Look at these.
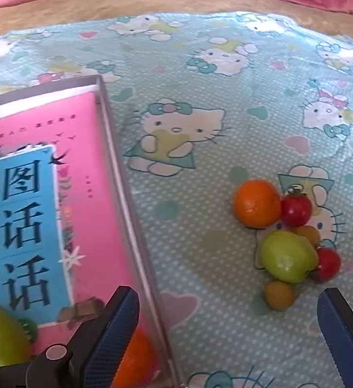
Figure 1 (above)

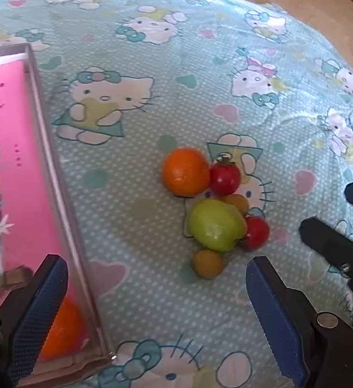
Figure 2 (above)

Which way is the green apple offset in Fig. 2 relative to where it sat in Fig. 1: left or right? left
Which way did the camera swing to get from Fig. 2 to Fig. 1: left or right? left
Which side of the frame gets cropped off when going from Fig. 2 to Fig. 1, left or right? right
